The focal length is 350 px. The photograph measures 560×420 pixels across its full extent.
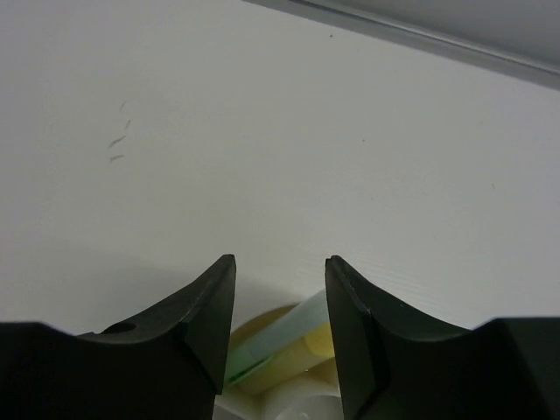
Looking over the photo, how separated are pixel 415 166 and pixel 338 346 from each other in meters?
0.26

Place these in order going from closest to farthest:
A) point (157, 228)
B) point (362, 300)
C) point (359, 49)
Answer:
point (362, 300)
point (157, 228)
point (359, 49)

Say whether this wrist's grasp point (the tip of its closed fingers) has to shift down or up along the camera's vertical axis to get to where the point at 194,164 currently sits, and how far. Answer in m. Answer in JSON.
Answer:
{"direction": "up", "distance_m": 0.067}

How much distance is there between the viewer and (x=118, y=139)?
32.4cm

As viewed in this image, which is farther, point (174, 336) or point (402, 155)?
point (402, 155)

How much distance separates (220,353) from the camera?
0.367 ft

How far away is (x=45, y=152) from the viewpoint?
31.5 centimetres

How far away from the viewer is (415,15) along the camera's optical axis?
1.366 feet

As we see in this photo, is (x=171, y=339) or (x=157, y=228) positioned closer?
(x=171, y=339)

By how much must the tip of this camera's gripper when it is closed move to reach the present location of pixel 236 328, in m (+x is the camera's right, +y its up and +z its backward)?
(-0.037, -0.069, -0.124)

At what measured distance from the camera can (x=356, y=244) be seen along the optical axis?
0.30 meters

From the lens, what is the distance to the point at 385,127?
0.35 m

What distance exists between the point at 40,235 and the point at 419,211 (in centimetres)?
33.3

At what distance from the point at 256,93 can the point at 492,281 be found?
285 millimetres

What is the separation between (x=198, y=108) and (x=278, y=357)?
25.3 centimetres

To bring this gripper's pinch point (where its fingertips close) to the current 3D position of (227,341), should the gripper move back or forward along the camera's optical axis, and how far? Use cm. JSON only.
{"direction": "back", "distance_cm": 2.6}

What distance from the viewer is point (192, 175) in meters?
0.32

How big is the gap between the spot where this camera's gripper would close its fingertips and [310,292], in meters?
0.15

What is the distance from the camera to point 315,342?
7.16 inches

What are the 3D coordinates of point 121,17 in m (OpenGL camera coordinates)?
(-0.183, 0.219, -0.377)

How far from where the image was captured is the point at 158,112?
0.34 metres

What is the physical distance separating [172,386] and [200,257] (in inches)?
9.10

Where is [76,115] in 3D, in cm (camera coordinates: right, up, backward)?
(-20.4, 9.6, -33.1)

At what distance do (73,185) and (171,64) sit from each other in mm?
159

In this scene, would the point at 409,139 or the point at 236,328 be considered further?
the point at 409,139

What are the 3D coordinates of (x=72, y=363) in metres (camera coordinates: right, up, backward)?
(-0.025, -0.017, -0.040)

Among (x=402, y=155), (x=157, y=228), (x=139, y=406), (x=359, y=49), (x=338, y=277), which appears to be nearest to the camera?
(x=139, y=406)
